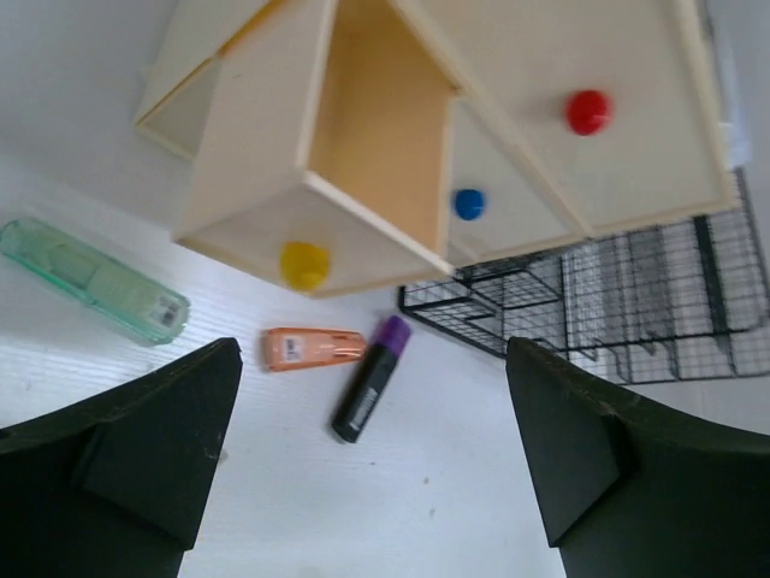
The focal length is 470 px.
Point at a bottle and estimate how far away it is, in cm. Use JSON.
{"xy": [301, 348], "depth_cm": 29.8}
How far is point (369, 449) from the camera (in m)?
0.349
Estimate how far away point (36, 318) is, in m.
0.203
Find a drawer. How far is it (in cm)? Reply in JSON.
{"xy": [311, 127], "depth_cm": 13.6}
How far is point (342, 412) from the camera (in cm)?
32.5
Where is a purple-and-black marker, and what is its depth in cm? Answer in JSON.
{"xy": [378, 364], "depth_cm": 35.2}
